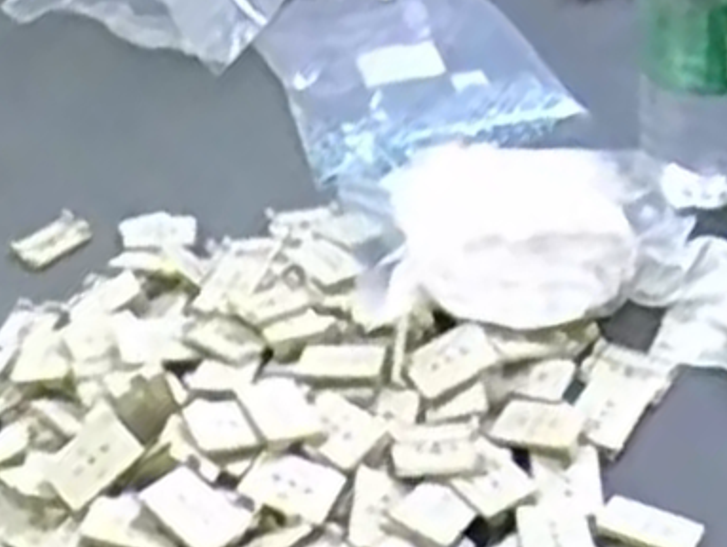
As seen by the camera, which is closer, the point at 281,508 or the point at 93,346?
the point at 281,508

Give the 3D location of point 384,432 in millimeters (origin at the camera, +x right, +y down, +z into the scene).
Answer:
(9, 67, 583)

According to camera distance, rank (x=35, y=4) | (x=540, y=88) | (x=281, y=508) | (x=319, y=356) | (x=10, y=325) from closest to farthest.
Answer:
(x=281, y=508) → (x=319, y=356) → (x=10, y=325) → (x=540, y=88) → (x=35, y=4)

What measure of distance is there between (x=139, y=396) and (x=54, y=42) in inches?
14.45

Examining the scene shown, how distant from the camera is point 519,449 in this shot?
576 millimetres

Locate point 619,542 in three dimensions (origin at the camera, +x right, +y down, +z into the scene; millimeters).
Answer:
(98, 103, 537)

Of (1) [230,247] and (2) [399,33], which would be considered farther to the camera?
(2) [399,33]

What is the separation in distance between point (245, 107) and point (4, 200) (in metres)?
0.15

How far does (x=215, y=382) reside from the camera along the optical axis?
1.986ft

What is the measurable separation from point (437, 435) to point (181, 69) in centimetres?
34.5

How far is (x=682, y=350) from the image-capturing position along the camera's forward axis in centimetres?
62.6

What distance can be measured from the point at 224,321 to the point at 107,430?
93 mm

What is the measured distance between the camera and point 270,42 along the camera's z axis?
840 millimetres

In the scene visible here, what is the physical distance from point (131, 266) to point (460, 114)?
0.700 ft

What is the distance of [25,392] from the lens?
0.62 m

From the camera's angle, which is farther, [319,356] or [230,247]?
[230,247]

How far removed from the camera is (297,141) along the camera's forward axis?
2.512 ft

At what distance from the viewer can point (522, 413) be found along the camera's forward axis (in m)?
0.59

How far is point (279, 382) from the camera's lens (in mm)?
593

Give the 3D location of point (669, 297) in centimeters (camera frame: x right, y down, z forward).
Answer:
(14.3, 1.1, 65.3)

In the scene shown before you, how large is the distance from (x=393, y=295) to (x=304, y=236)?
0.09 m

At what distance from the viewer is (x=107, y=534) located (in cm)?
52.4

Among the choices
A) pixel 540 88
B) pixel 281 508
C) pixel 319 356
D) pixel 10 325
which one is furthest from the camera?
pixel 540 88
